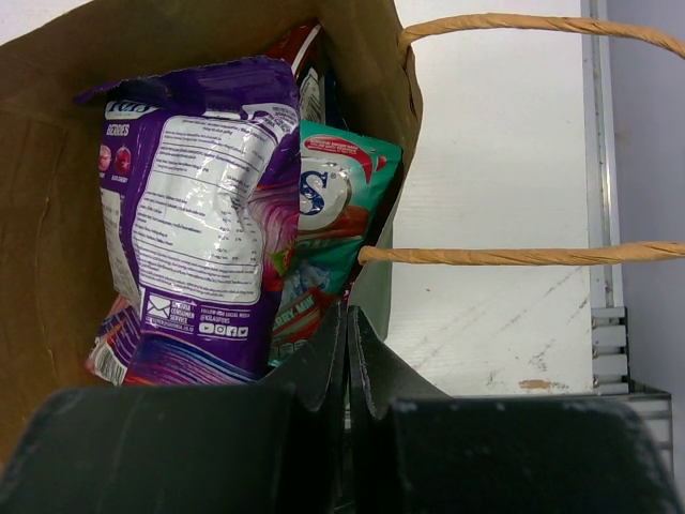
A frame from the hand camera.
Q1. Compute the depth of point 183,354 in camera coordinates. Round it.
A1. 15 cm

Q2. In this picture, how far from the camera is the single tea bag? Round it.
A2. I can't find the single tea bag in this picture.

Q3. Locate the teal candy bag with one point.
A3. 340,203

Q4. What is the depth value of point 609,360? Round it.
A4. 43 cm

